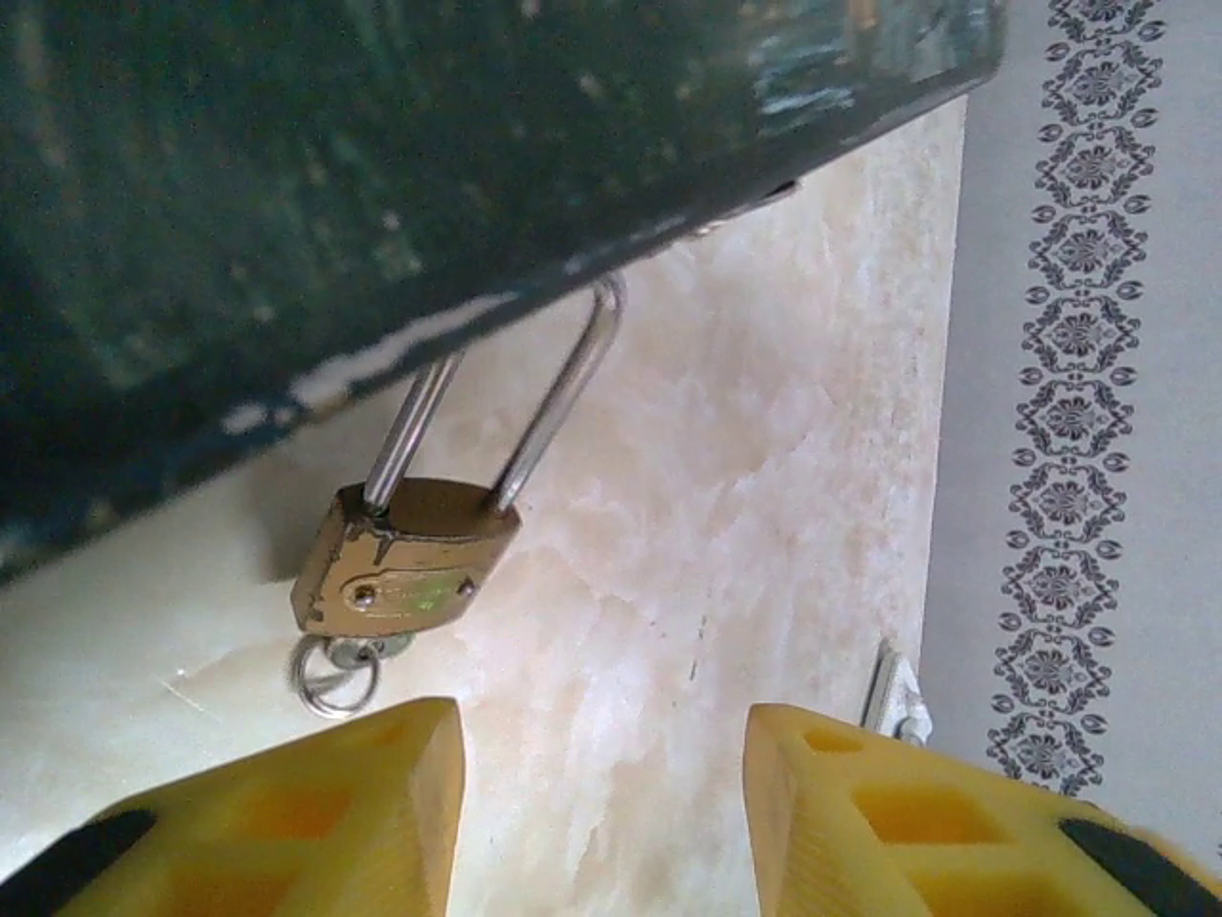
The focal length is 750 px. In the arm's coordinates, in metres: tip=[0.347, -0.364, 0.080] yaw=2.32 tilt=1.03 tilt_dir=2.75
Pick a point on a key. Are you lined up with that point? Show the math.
Key: pixel (340, 669)
Going straight down, the gripper lands at: (301, 646)
Gap right in the image ≈ 0.008 m
Gap up in the image ≈ -0.006 m
Image right, in the arm's axes = (cos(yaw), sin(yaw)) = (cos(2.32), sin(2.32)) = (-0.681, 0.732)
Image up, in the arm's axes = (-sin(yaw), cos(yaw)) = (-0.732, -0.681)
Move = gap right * image right + gap up * image up = 0.008 * (-0.681, 0.732) + (-0.006) * (-0.732, -0.681) = (-0.001, 0.010) m
New position = tip + move = (0.347, -0.364) + (-0.001, 0.010) = (0.346, -0.354) m
Distance to move = sqrt((-0.001)^2 + 0.010^2) = 0.010 m
Lined up (within 0.02 m)? 0.010 < 0.02, so yes
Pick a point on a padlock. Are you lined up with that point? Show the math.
Padlock: pixel (405, 556)
Going straight down, the gripper lands at: (301, 646)
Gap right in the image ≈ -0.001 m
Gap up in the image ≈ 0.019 m
Image right, in the arm's axes = (cos(yaw), sin(yaw)) = (cos(2.32), sin(2.32)) = (-0.681, 0.732)
Image up, in the arm's axes = (-sin(yaw), cos(yaw)) = (-0.732, -0.681)
Move = gap right * image right + gap up * image up = -0.001 * (-0.681, 0.732) + 0.019 * (-0.732, -0.681) = (-0.013, -0.014) m
New position = tip + move = (0.347, -0.364) + (-0.013, -0.014) = (0.334, -0.378) m
Distance to move = sqrt((-0.013)^2 + (-0.014)^2) = 0.019 m
Lined up (within 0.02 m)? 0.019 < 0.02, so yes
